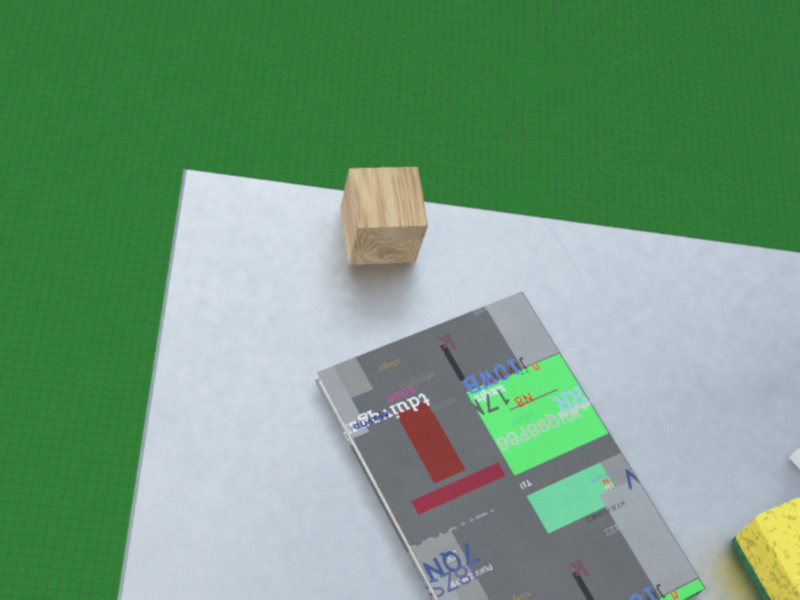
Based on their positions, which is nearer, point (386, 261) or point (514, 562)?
point (514, 562)

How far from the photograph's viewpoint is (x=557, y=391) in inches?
30.38

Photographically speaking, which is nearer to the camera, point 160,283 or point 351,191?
point 351,191

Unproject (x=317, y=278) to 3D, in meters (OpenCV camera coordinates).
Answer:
(-0.047, -0.012, 0.794)

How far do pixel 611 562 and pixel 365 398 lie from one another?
6.10 inches

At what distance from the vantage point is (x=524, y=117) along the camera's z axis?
6.812ft

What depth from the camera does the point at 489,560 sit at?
0.716 meters

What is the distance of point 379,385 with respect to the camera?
75.5 cm

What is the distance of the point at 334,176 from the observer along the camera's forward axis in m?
1.966

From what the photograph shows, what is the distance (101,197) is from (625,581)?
1.304 metres

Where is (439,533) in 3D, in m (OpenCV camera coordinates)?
(0.020, 0.120, 0.719)

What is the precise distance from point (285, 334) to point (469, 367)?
10.3 centimetres

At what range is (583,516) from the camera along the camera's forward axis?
737 millimetres

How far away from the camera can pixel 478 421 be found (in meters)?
0.754

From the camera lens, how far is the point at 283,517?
720 millimetres

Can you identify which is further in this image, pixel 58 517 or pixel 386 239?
pixel 58 517
